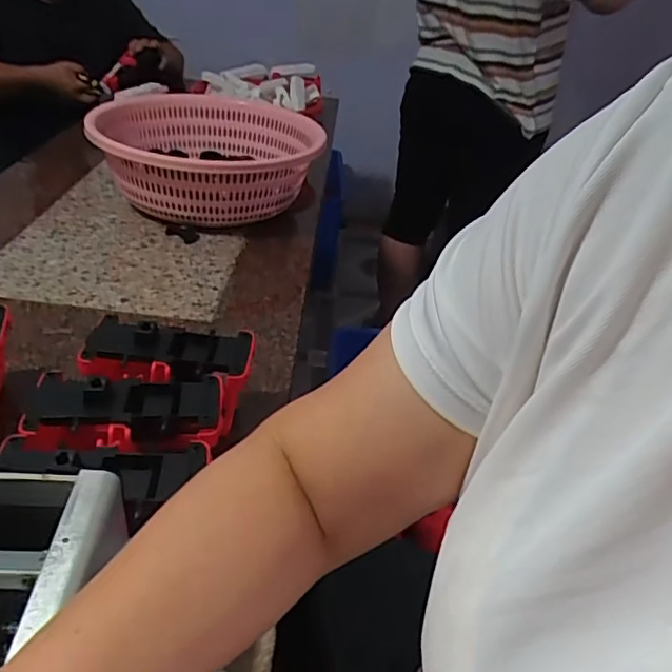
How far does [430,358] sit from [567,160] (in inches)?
3.83

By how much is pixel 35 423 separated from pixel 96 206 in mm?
657

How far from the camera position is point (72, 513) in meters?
0.342

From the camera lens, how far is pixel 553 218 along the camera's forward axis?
22.9cm

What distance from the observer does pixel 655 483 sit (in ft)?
0.598

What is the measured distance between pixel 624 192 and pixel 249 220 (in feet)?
2.809

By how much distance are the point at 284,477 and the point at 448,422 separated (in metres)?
0.091

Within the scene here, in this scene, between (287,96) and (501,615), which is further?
(287,96)

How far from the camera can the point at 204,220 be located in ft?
3.235

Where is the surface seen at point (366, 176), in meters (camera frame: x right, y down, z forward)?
(0.134, -0.712, 2.726)

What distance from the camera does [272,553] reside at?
0.285 m

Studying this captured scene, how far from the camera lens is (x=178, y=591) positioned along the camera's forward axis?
0.253 metres

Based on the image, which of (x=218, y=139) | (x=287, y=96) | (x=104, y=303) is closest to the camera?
(x=104, y=303)

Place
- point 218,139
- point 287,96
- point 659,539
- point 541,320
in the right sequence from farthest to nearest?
point 287,96
point 218,139
point 541,320
point 659,539

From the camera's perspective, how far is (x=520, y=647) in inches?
7.94

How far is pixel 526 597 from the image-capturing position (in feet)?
0.667

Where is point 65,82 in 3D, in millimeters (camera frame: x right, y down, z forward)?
(-664, -623, 1503)

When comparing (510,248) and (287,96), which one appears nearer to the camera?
(510,248)

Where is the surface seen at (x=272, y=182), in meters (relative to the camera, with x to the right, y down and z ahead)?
(-0.101, -0.242, 0.966)

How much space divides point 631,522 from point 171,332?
18.80 inches

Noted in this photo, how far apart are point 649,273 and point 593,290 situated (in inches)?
0.72

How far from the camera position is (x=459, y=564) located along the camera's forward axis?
239mm

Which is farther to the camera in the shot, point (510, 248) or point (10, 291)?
point (10, 291)
